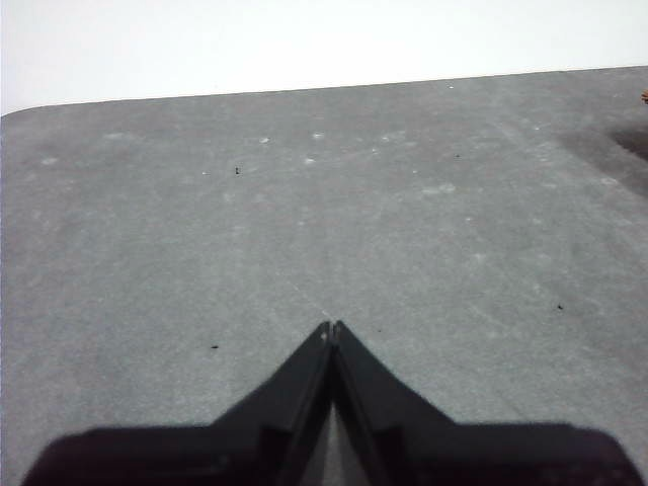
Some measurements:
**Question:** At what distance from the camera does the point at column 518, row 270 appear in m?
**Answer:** 0.326 meters.

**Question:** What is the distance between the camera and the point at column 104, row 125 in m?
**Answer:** 0.606 meters.

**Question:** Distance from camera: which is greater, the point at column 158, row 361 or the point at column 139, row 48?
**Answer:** The point at column 139, row 48.

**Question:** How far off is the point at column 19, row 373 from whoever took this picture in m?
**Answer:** 0.263 meters.

